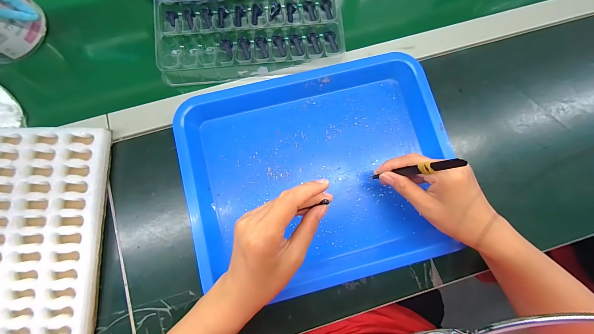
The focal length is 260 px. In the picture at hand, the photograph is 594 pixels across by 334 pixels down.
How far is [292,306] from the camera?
314 mm

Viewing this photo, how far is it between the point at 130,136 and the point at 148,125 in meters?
0.028

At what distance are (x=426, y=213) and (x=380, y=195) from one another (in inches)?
2.89

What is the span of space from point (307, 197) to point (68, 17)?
1.689 ft

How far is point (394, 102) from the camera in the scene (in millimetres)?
363

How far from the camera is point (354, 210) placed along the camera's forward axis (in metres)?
0.336

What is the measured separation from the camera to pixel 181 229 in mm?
332

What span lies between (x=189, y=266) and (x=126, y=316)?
91 millimetres

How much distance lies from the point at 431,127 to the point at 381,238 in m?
0.157

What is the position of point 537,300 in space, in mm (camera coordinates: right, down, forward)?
(258, 143, 276)

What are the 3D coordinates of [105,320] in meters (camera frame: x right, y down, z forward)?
(-0.235, 0.189, 0.317)

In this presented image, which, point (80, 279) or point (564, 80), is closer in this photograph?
point (80, 279)

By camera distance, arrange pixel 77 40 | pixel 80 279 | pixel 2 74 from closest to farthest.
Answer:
pixel 80 279 < pixel 2 74 < pixel 77 40

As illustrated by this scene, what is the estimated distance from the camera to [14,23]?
0.342 meters

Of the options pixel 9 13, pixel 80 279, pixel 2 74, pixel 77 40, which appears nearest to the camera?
pixel 80 279

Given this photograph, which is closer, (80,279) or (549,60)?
(80,279)

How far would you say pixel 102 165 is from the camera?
32.5cm

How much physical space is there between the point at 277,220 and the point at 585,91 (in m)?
0.493

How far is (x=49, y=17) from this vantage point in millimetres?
411

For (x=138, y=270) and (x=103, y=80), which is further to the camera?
(x=103, y=80)

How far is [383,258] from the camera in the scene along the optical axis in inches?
12.70

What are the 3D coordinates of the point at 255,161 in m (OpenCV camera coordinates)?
(-0.056, -0.007, 0.345)

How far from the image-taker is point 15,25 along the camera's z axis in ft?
1.125
